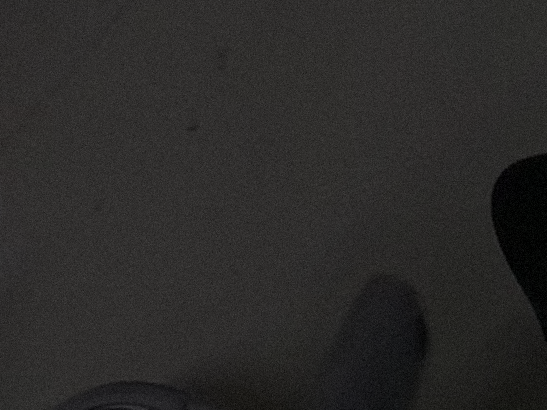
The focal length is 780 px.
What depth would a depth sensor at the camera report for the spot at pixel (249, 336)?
18.9 centimeters

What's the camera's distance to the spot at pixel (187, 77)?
25.4 centimeters

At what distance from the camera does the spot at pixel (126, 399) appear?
14.5 centimeters

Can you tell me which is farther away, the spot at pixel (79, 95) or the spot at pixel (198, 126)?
the spot at pixel (79, 95)

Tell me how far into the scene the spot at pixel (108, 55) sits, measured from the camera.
30.3 centimeters

